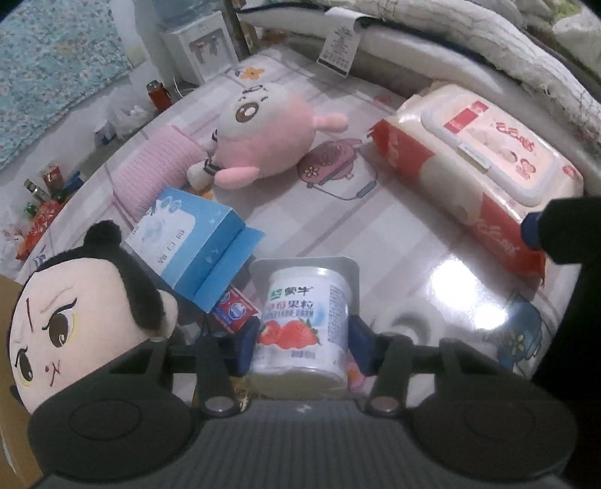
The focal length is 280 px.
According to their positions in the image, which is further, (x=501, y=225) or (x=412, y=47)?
(x=412, y=47)

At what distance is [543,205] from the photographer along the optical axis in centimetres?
14.5

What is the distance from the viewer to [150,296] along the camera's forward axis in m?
0.154

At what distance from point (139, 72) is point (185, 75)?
26.5cm

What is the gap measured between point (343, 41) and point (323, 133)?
0.455ft

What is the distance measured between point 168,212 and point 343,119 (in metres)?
0.173

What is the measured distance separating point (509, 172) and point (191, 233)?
0.236m

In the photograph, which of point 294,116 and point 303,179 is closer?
point 294,116

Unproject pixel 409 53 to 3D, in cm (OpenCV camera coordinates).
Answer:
(11.1, -21.5, 22.9)

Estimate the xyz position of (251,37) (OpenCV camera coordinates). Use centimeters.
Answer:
(-30.0, -119.9, 118.9)

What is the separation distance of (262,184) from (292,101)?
8.2 centimetres

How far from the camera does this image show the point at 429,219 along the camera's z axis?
20.9 cm

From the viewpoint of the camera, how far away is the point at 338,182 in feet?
0.788

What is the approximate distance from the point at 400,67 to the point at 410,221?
194 millimetres

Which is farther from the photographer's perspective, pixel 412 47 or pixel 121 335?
pixel 412 47

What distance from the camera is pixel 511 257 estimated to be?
160mm

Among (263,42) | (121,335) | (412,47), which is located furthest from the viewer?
(263,42)

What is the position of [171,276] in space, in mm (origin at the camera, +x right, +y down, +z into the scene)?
(-93, 14, 179)

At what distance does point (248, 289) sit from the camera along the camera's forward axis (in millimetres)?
210

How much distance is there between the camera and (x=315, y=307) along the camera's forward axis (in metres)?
0.123

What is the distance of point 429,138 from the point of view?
0.186 metres

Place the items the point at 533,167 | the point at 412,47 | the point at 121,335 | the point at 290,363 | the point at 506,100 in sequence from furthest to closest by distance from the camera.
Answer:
the point at 412,47, the point at 506,100, the point at 533,167, the point at 121,335, the point at 290,363

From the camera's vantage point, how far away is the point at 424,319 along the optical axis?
0.177m
